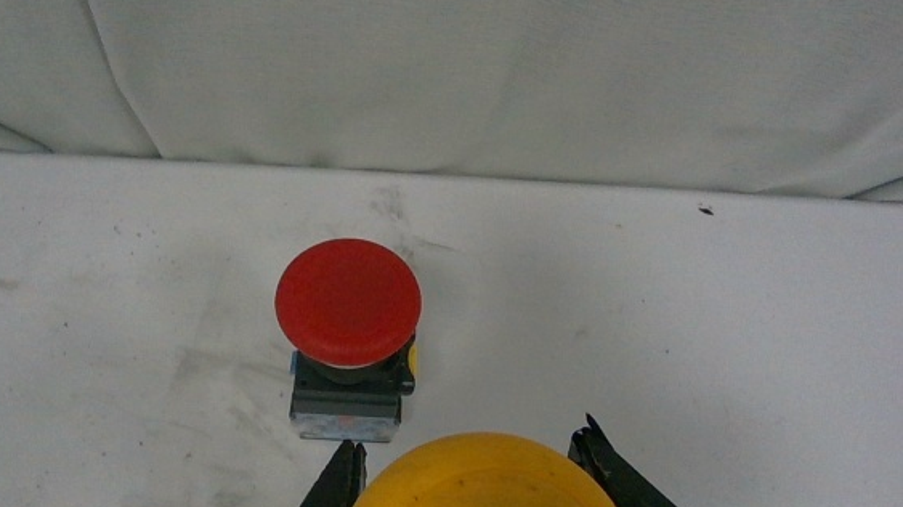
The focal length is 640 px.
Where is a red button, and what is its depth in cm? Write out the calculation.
Position in the image: (348, 297)
Edge pixels: (276, 303), (421, 303)
Span in the image = 421 - 276 = 145 px
Physical span ≈ 3.7 cm
Depth = focal length × physical span / span in the image = 640 × 3.7 / 145 = 16.3 cm
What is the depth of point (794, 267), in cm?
27.2
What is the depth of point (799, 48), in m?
0.206
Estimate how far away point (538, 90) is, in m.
0.226
